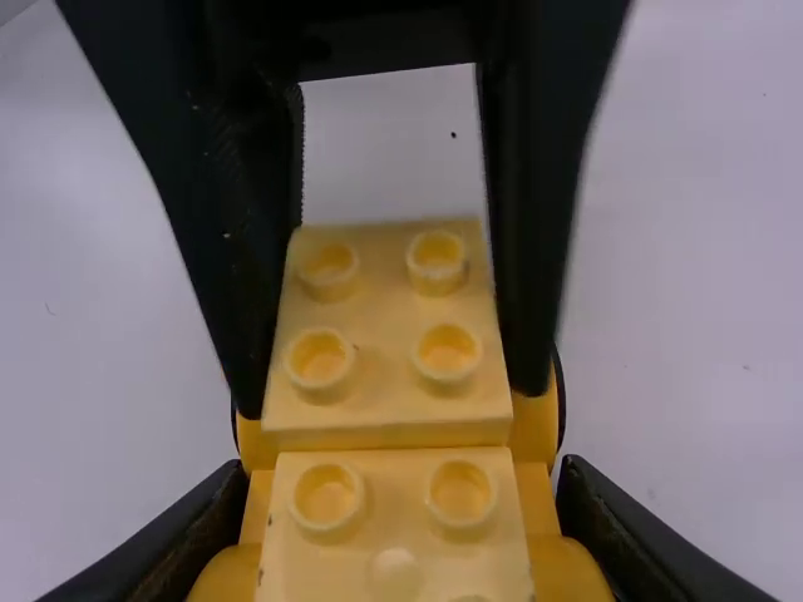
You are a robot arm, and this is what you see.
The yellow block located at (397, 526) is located 3.5 cm from the end effector's fingertips.
